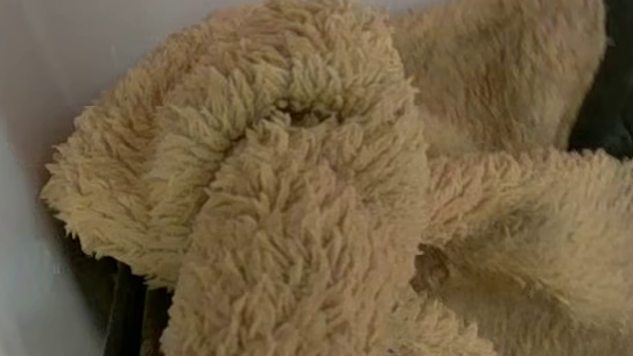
Distance (the surface at (607, 9), the surface at (570, 277)): 57 millimetres
the surface at (607, 9) distance to camera: 174 millimetres
distance camera to the surface at (583, 342): 167 millimetres
depth to the surface at (567, 151): 171 millimetres
camera-to-surface at (550, 173) distance: 155 millimetres
3D dist the surface at (595, 172) to the surface at (583, 342): 36 millimetres
depth at the surface at (570, 277): 162 millimetres
